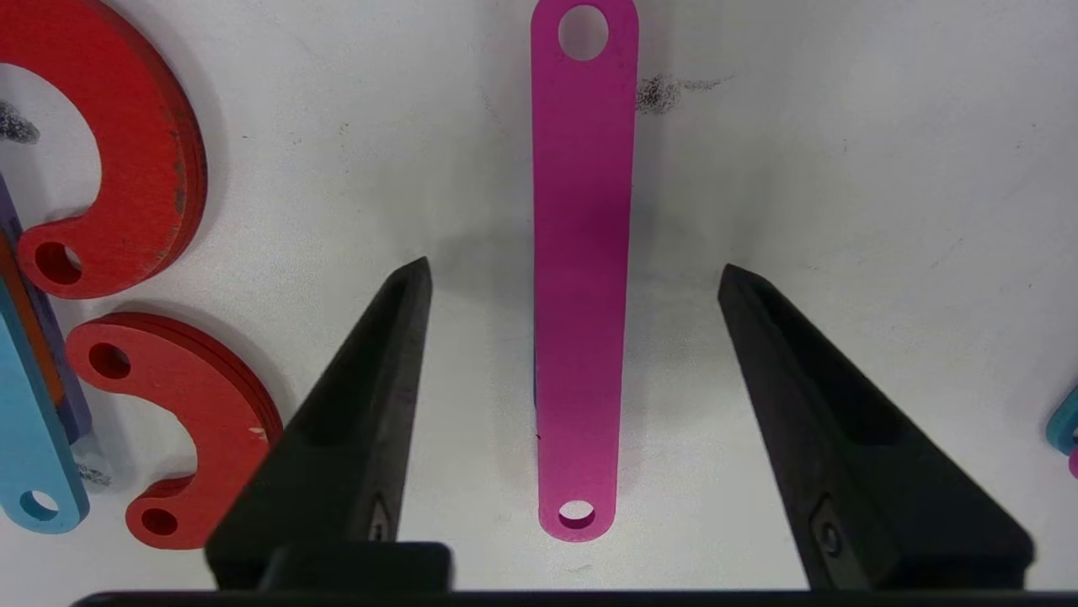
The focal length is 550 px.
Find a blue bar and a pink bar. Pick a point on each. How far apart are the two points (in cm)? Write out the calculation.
Blue bar: at (29, 421), depth ≈ 13.2 cm
Pink bar: at (582, 277), depth ≈ 11.6 cm
Difference in the image plane ≈ 13.8 cm
Depth difference = 13.2 - 11.6 = 1.6 cm
Total distance = √(difference in the image plane² + depth difference²) = √(13.8² + 1.6²) = 13.9 cm
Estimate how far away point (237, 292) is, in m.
0.131
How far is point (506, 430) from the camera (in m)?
0.145
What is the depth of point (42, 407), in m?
0.131
